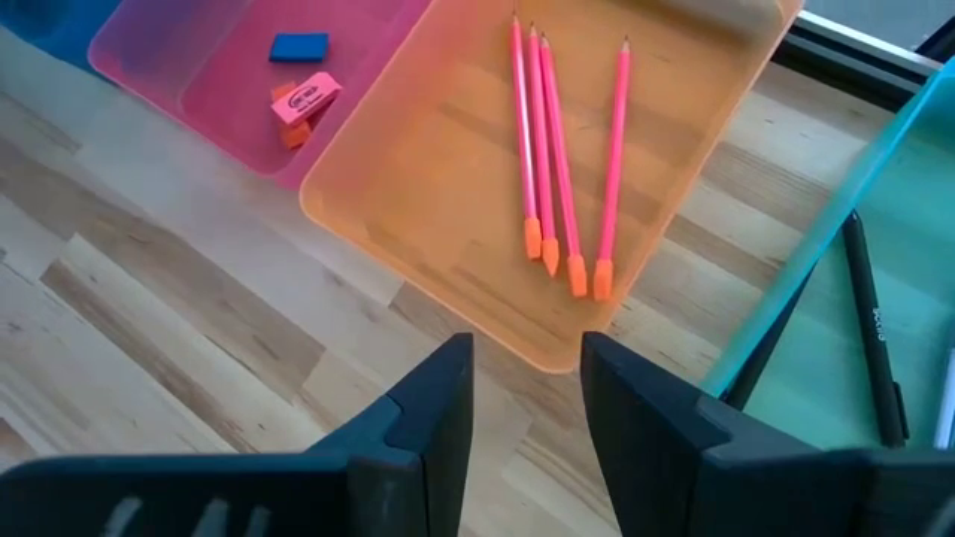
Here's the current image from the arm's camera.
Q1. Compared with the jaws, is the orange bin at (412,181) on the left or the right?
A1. Left

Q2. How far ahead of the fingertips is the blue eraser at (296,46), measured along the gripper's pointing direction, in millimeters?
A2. 313 mm

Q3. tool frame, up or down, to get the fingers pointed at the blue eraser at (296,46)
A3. Up

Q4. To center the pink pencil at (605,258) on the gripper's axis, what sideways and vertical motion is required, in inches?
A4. 2.5 in to the right, then 1.7 in down

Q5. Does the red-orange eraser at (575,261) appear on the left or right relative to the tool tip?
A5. Right

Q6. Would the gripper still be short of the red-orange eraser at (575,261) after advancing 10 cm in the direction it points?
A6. Yes

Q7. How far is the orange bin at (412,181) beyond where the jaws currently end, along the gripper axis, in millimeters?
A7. 245 mm

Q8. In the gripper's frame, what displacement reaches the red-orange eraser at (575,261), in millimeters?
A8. 44 mm to the right, then 45 mm down, then 188 mm forward

